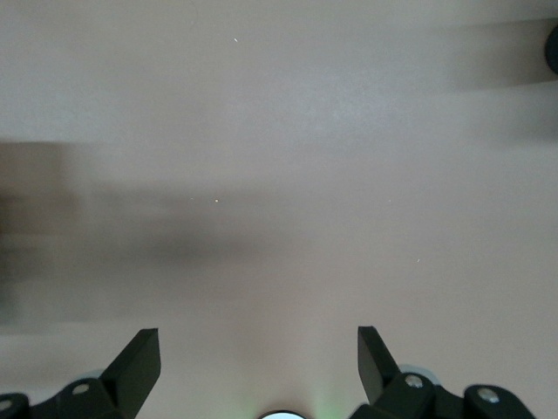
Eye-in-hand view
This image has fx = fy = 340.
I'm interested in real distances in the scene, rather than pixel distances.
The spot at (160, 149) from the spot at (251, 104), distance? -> ~18.0 cm.
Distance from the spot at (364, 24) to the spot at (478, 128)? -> ~26.2 cm.
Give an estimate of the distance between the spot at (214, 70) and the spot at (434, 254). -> ~51.1 cm.
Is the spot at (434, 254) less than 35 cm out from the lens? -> No.
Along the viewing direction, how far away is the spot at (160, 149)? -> ~59.7 cm.
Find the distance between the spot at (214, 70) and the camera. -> ~56.8 cm.
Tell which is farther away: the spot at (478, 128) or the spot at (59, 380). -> The spot at (59, 380).
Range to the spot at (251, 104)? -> ~57.8 cm.
